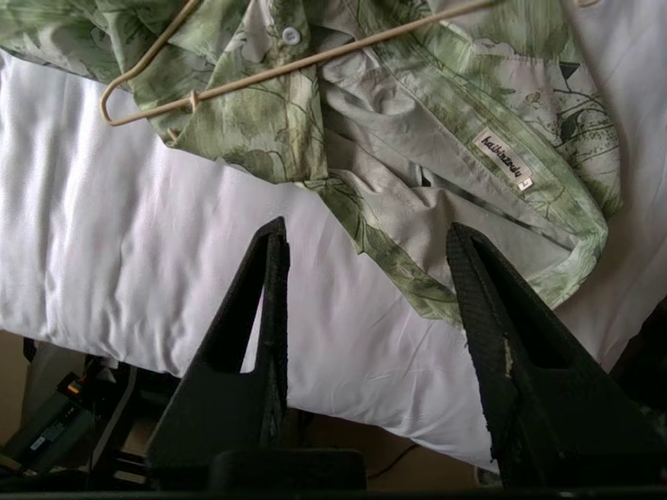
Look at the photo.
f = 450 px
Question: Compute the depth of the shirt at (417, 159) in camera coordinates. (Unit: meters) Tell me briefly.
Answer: In this image, the depth of the shirt at (417, 159) is roughly 0.336 m.

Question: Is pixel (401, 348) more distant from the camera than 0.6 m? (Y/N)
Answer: N

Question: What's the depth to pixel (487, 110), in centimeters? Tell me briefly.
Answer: Looking through the camera, pixel (487, 110) is about 33.0 cm away.

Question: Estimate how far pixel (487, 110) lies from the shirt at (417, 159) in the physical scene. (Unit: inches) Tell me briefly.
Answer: The segment joining the shirt at (417, 159) and pixel (487, 110) has a length of 2.5 in.

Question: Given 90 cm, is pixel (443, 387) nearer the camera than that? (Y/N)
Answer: Y

